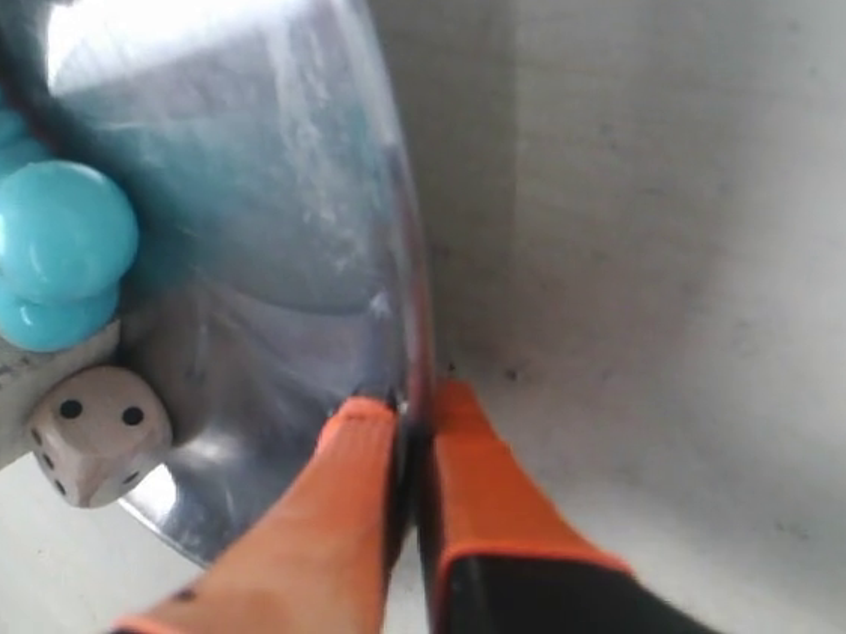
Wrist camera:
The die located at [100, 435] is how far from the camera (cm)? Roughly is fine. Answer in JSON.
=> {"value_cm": 17}
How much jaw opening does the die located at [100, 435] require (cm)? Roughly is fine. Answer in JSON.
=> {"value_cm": 3}
